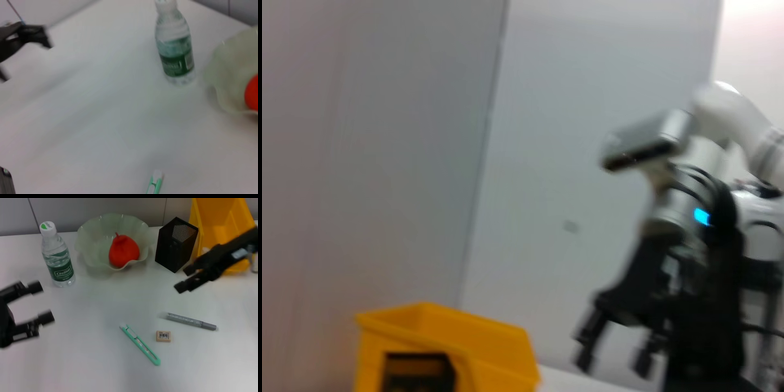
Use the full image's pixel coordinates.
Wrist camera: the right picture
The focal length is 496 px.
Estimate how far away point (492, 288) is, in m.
0.974
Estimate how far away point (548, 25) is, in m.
0.966
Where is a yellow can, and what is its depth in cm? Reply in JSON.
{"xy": [445, 347], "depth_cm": 57.7}
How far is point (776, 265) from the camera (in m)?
2.260
